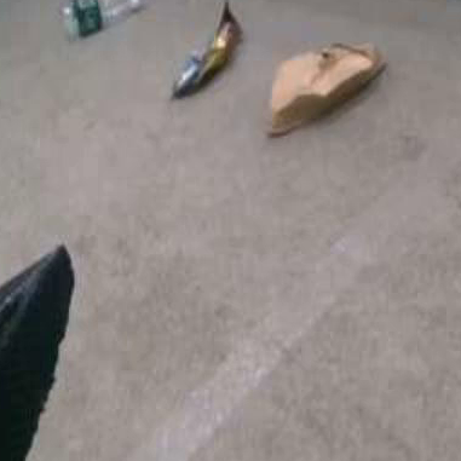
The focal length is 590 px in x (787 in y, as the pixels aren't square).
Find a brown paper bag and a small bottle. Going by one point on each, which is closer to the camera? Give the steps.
Brown paper bag: at (323, 82), depth ≈ 79.5 cm
Small bottle: at (101, 11), depth ≈ 124.3 cm
Compare the depths: 79.5 < 124.3
Closer to the camera: brown paper bag
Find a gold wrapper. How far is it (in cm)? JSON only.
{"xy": [209, 52], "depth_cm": 93.9}
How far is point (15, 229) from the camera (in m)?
0.77
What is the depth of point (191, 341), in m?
0.58
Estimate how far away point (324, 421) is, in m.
0.49
